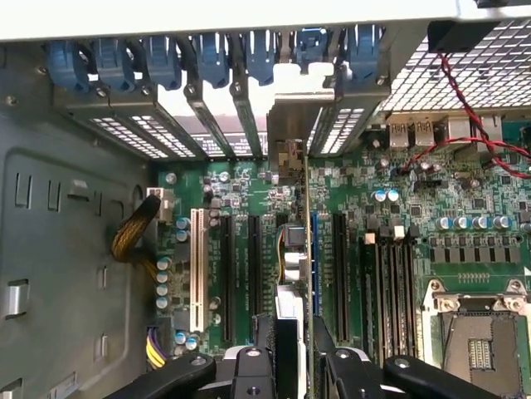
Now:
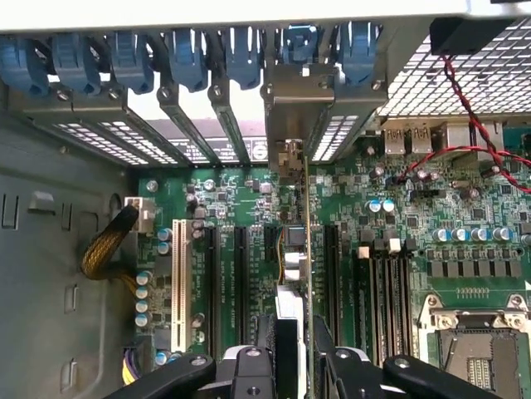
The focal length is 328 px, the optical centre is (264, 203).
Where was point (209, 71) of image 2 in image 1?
[230, 69]
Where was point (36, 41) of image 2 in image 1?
[80, 44]
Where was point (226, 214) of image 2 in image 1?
[240, 204]
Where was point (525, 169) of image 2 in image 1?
[525, 161]
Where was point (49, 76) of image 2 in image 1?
[89, 76]
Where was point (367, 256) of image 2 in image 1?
[373, 242]
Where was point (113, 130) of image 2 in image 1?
[141, 123]
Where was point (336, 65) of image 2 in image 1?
[343, 63]
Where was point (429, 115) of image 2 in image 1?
[431, 109]
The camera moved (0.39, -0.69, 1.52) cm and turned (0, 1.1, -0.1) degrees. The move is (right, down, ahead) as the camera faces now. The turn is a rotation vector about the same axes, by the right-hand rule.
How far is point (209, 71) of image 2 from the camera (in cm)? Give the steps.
In image 1: (230, 69)
Lens distortion: small
With the camera's turn undone = (230, 69) rotated by (0, -1.1, 0.1) degrees = (224, 69)
Disparity in x = 224 - 209 = 15 px
Pixels from centre = 224 - 264 = -40 px
Depth = (focal length × move right - pixels from centre × move ahead) / disparity = (328 × 0.39 - (-40) × 1.52) / 15 = (127.92 - (-60.8)) / 15 = 188.72 / 15 = 12.6 cm
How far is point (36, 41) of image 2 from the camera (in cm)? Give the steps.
In image 1: (80, 44)
Lens distortion: small
With the camera's turn undone = (80, 44) rotated by (0, -1.1, 0.1) degrees = (72, 42)
Disparity in x = 72 - 36 = 36 px
Pixels from centre = 72 - 264 = -192 px
Depth = (focal length × move right - pixels from centre × move ahead) / disparity = (328 × 0.39 - (-192) × 1.52) / 36 = (127.92 - (-291.84)) / 36 = 419.76 / 36 = 11.7 cm
